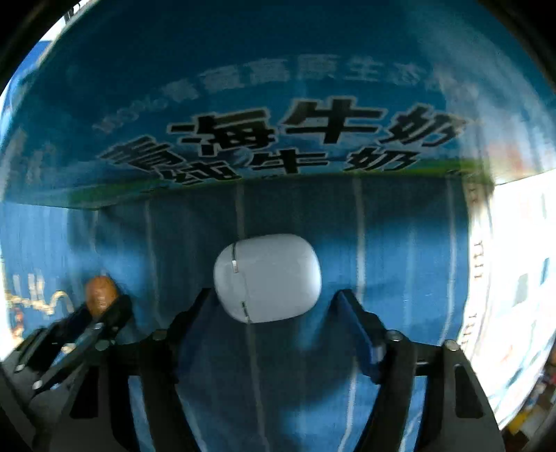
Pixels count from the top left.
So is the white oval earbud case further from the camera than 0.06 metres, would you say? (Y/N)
Y
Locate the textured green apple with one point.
not in view
